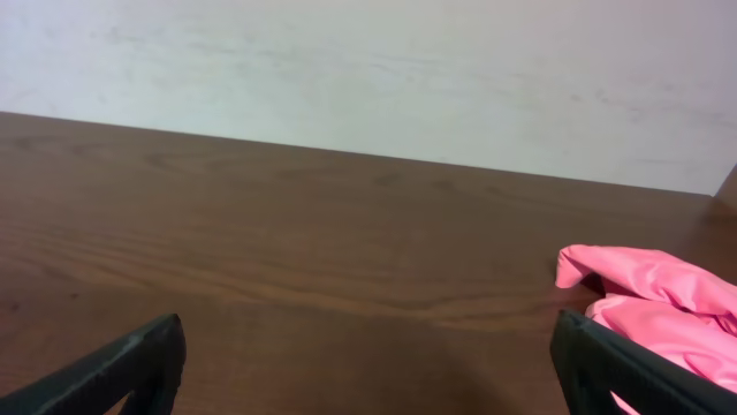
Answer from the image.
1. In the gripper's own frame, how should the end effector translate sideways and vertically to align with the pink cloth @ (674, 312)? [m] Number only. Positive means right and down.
[0.232, 0.118]
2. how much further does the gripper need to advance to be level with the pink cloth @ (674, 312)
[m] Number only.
0.150
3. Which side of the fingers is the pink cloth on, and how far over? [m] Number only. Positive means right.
0.232
